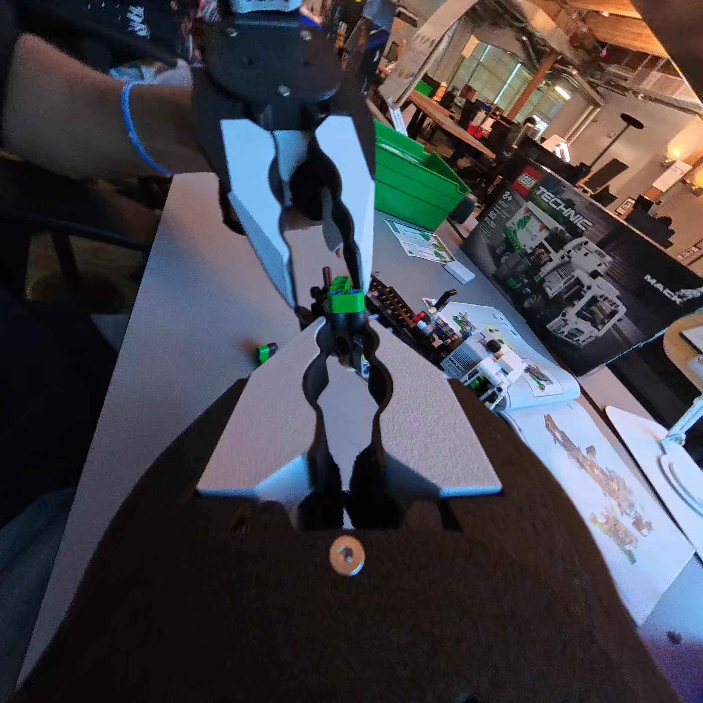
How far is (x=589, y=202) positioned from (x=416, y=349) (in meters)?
0.40

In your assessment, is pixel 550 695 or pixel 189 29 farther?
pixel 189 29

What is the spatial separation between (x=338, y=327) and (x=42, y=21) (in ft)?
3.71

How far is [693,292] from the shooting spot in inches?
14.90

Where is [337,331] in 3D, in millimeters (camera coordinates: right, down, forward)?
(-6, -9, 133)

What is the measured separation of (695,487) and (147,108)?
2.428 feet

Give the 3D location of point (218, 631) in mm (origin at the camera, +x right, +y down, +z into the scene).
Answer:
(-19, 40, 42)

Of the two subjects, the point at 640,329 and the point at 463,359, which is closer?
the point at 463,359

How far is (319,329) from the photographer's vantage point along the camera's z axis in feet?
0.40

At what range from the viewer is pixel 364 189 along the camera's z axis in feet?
0.53

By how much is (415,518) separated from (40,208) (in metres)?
0.45

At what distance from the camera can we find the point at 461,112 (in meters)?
4.88

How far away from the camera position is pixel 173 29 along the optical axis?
31.53 inches

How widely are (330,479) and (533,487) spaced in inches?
6.34

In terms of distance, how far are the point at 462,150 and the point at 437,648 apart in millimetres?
4147

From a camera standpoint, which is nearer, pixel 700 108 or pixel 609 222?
pixel 609 222

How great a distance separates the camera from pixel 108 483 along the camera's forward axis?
0.512 feet

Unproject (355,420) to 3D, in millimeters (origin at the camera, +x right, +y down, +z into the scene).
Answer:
(4, 57, 248)

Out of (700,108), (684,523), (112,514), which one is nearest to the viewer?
(112,514)

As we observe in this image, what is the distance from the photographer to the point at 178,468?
0.222 ft

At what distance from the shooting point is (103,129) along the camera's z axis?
242mm

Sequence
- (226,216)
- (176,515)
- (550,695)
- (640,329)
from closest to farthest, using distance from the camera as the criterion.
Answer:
(550,695) < (176,515) < (226,216) < (640,329)

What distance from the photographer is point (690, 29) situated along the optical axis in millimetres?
3562
